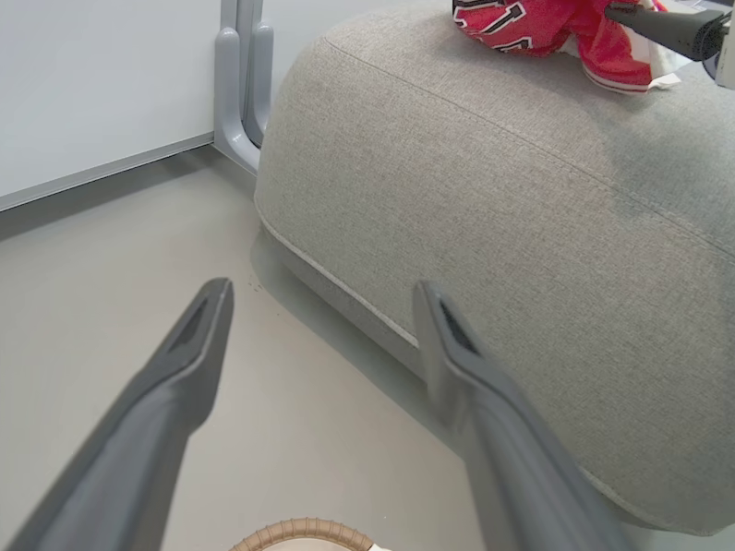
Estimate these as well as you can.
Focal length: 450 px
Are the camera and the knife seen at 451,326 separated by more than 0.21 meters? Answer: No knife in view, so I can't say.
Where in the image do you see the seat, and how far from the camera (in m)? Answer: 596,257, 0.333 meters
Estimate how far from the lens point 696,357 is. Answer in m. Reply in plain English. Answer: Point 696,357 lies at roughly 0.322 meters from the camera.
